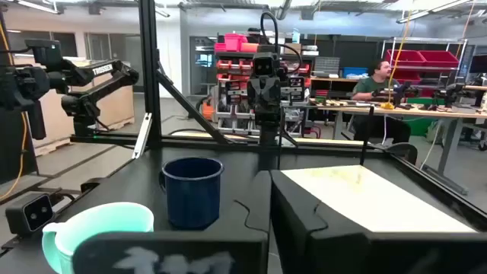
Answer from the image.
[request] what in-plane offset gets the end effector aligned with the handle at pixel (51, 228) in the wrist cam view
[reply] 21.2 centimetres left and 12.2 centimetres down, then it's aligned.
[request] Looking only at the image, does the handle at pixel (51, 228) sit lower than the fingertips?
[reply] Yes.
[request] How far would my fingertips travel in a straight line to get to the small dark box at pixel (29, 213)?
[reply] The fingertips are 41.3 centimetres from the small dark box at pixel (29, 213).
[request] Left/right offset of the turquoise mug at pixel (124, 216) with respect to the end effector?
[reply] From here, 14.8 centimetres left.
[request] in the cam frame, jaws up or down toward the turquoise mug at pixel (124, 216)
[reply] Shift down.
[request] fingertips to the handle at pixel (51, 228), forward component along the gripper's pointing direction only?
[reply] About 10.9 centimetres.
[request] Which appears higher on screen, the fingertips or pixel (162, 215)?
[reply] In the shot, the fingertips appear higher than pixel (162, 215).
